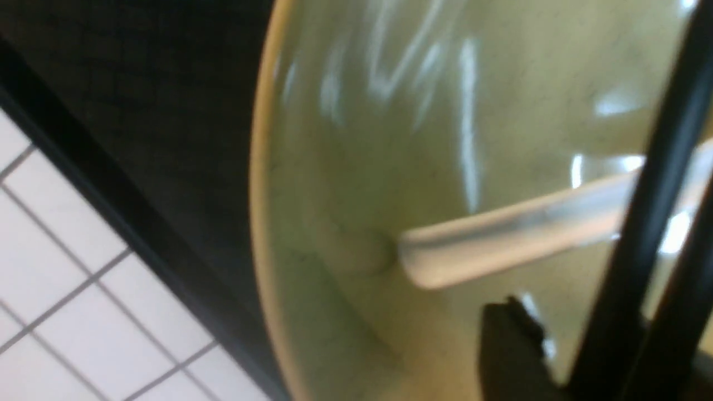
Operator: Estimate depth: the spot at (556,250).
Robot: 0.18 m
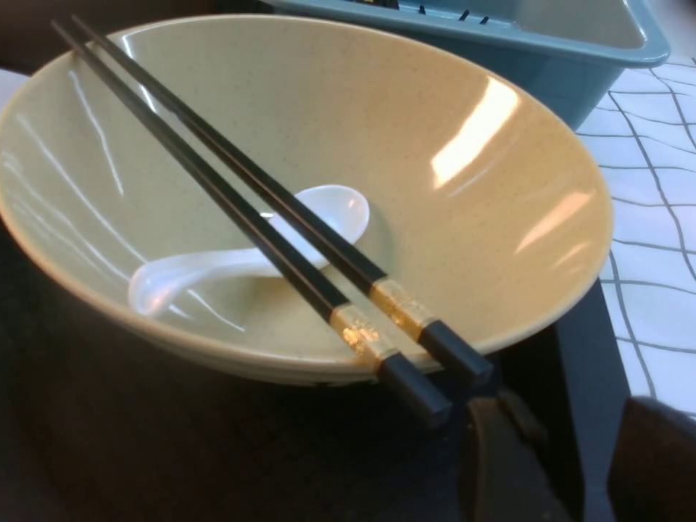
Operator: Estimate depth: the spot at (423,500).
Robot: 0.22 m
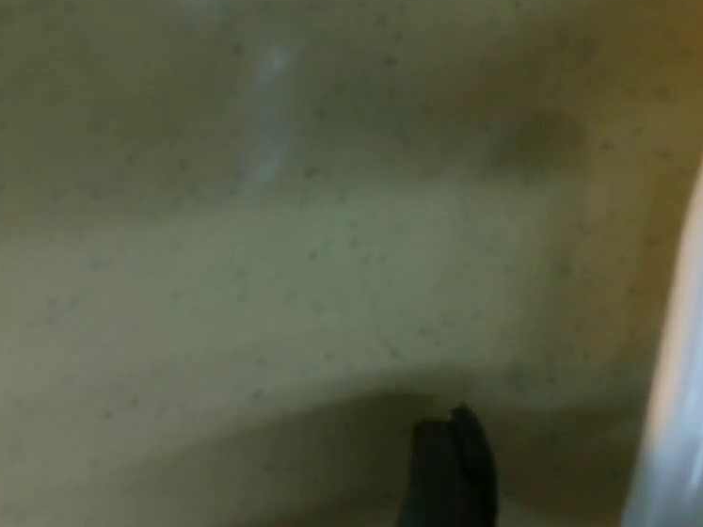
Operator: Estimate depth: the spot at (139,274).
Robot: 0.11 m
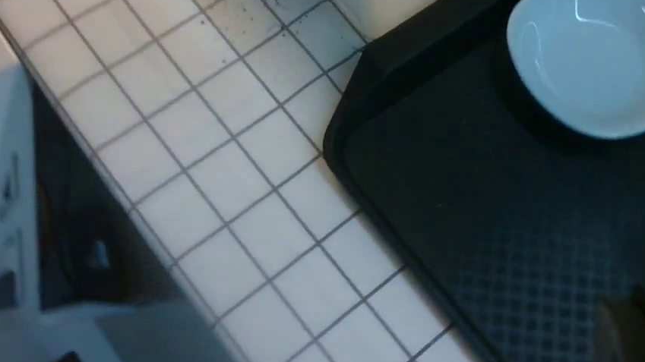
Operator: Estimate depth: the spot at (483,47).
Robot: 0.48 m
